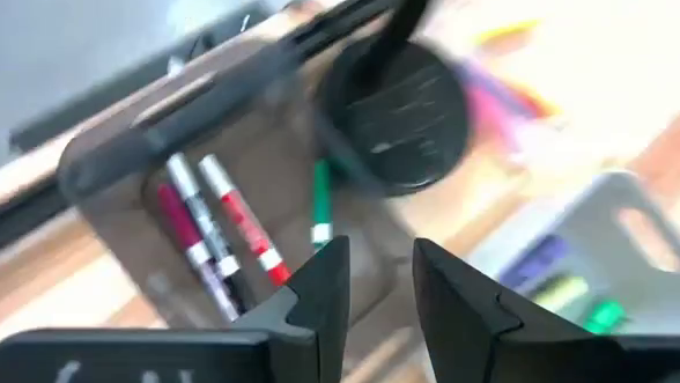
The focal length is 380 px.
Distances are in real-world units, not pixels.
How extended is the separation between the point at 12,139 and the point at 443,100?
29.1 cm

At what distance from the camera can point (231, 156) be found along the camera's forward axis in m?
0.27

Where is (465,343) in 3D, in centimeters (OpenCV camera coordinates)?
(2.4, 2.9, 7.1)

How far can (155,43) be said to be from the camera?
27.4 centimetres

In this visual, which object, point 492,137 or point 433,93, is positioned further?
point 492,137

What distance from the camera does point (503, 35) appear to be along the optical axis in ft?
1.06

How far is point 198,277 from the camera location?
0.25 meters

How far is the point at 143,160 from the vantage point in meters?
0.25

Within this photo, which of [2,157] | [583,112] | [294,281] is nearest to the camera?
[294,281]

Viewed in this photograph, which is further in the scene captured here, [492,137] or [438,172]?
[492,137]

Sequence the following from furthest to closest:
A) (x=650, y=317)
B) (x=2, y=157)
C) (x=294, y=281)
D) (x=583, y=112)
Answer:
(x=583, y=112), (x=650, y=317), (x=2, y=157), (x=294, y=281)

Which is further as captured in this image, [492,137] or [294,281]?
[492,137]

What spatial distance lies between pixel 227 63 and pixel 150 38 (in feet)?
0.27

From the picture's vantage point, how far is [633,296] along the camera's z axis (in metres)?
0.29

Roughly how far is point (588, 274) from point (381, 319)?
7.03 inches

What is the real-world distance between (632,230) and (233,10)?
35.0cm

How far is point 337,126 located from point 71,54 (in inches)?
7.55

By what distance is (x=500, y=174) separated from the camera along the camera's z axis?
1.003 ft

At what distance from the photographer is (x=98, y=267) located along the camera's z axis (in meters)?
0.24

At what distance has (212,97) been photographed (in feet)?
0.81

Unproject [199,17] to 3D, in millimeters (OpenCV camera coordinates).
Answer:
(-105, -130, 283)

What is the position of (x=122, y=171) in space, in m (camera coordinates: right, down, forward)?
(-0.142, -0.013, 0.248)

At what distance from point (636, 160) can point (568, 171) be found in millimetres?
77
